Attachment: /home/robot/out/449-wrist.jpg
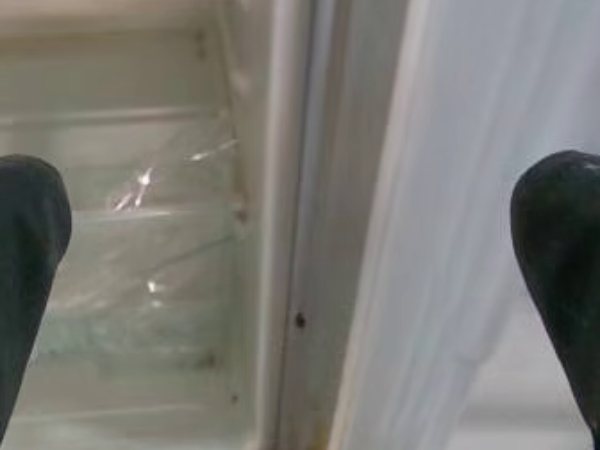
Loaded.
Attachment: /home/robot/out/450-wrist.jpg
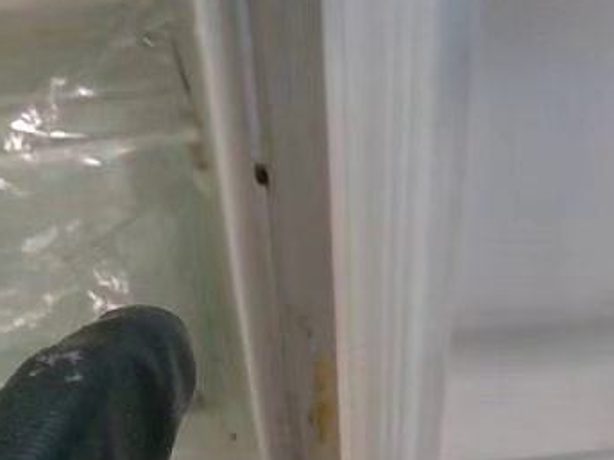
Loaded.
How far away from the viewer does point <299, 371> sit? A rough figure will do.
14 inches
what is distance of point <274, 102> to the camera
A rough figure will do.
11 inches
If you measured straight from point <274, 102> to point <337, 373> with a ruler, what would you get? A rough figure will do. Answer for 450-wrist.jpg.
5 inches
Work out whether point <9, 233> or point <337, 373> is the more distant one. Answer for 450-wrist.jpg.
point <9, 233>
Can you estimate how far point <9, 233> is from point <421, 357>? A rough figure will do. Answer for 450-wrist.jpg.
11 inches
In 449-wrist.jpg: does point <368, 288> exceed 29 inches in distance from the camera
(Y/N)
N
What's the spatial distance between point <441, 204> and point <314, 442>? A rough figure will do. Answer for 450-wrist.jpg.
8 inches
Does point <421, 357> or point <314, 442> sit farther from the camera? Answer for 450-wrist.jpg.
point <314, 442>
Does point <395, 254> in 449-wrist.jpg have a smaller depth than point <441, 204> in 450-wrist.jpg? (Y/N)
N
